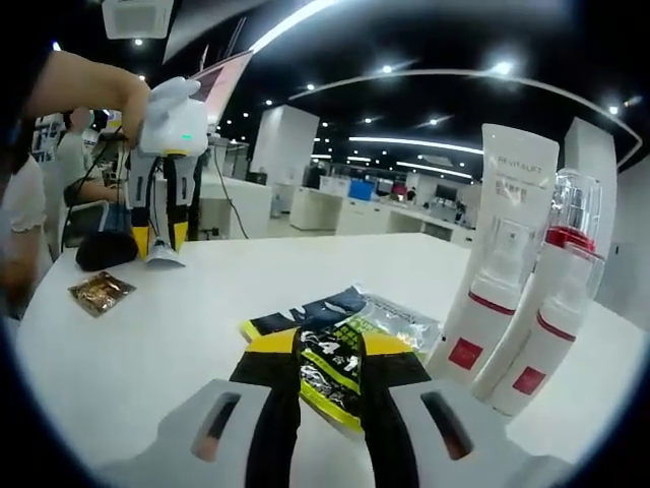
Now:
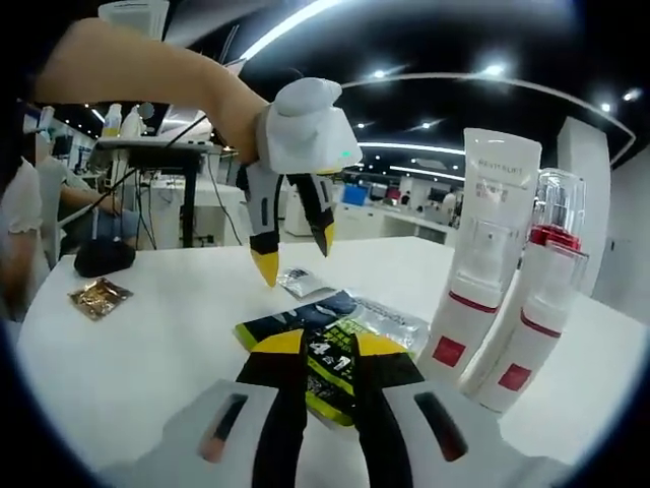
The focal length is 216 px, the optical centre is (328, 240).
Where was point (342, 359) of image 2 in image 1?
[353, 359]
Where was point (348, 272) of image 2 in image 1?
[356, 268]
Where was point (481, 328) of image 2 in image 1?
[498, 330]
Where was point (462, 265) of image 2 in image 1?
[484, 265]
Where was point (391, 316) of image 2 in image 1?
[401, 315]
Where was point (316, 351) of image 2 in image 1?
[325, 350]
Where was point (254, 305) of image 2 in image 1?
[261, 301]
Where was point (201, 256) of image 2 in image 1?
[206, 250]
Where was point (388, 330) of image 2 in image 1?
[398, 329]
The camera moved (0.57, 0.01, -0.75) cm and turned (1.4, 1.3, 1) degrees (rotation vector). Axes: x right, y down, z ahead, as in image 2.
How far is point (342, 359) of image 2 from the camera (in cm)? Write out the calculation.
In image 1: (353, 359)
Lens distortion: too large to triangulate
Depth by eye: about 15.5 cm
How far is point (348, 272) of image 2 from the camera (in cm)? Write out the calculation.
In image 1: (356, 268)
Lens distortion: small
Corrected for the turn = (356, 268) rotated by (-1.4, -1.3, -1) degrees = (352, 273)
Shift in x = 352 - 348 = 4 px, too small to triangulate
Depth by eye: about 36.2 cm
